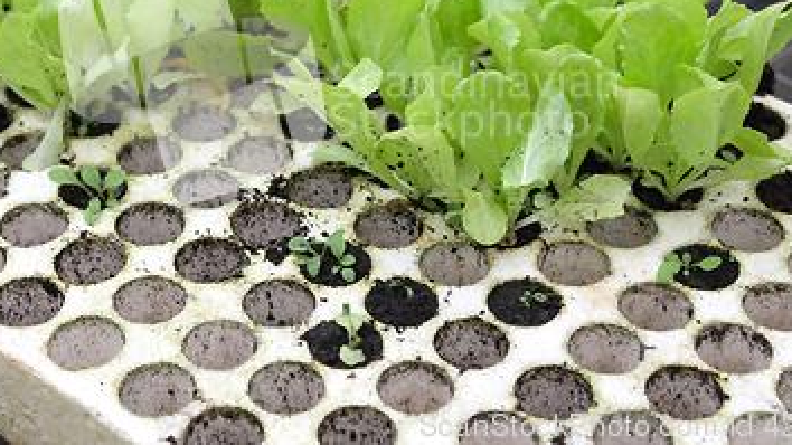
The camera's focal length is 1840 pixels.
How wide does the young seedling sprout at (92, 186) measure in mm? 28 millimeters
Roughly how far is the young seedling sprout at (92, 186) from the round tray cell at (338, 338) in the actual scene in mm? 130 millimeters
